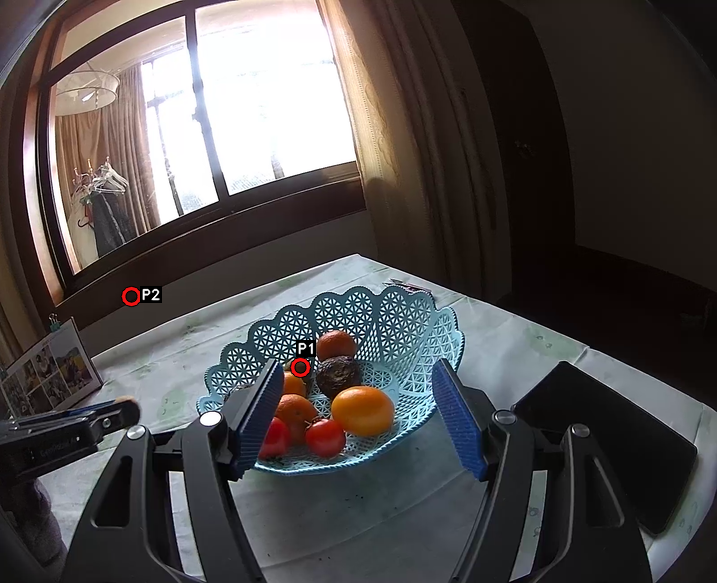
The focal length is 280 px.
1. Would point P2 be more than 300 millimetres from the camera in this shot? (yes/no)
Yes
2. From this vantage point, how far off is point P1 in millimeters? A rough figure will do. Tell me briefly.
Its depth is about 250 millimetres.
